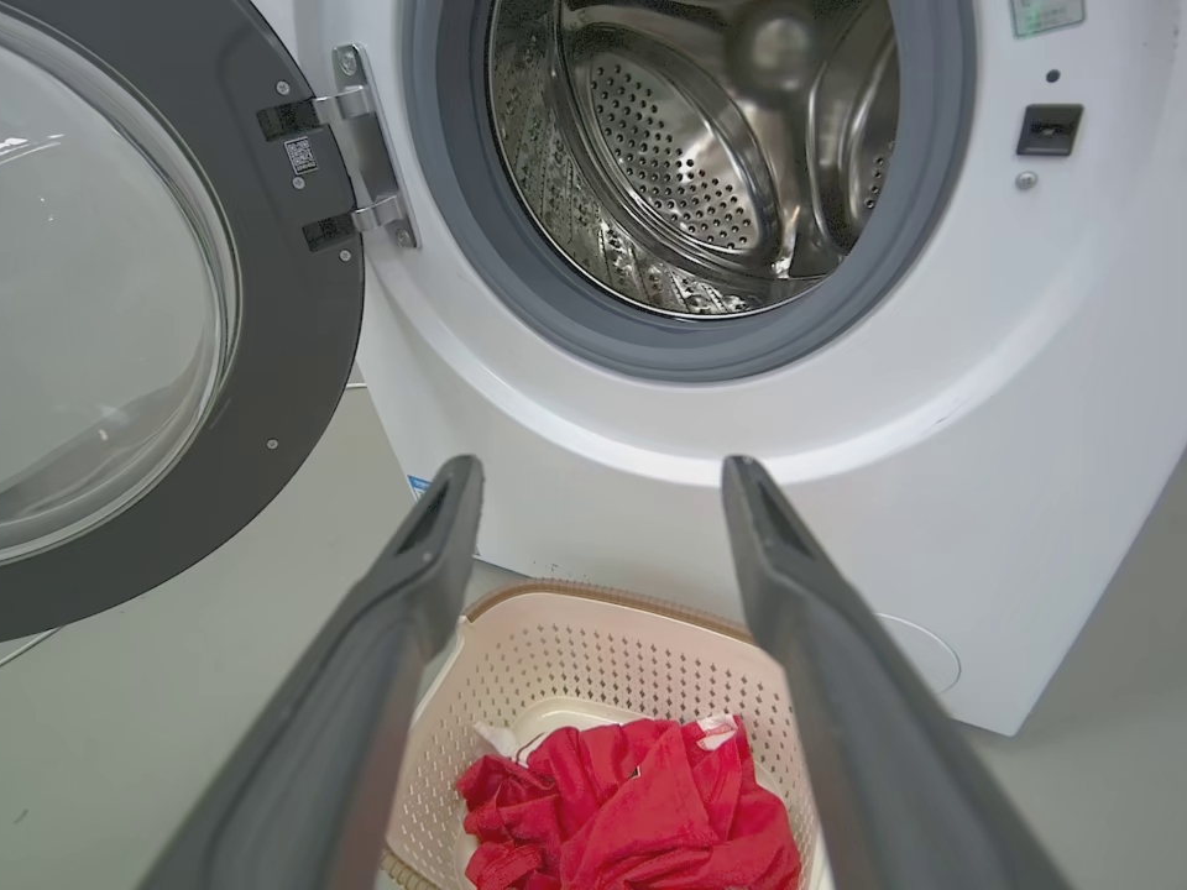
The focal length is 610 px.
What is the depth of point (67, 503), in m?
0.39
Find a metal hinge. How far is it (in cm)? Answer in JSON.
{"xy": [350, 109], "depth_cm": 42.6}
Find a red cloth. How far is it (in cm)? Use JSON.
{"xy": [636, 811], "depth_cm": 42.9}
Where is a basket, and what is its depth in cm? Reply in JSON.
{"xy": [580, 656], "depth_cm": 56.4}
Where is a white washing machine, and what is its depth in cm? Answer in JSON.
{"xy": [955, 294], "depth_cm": 33.1}
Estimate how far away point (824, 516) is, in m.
0.44
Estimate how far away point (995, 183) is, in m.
0.29
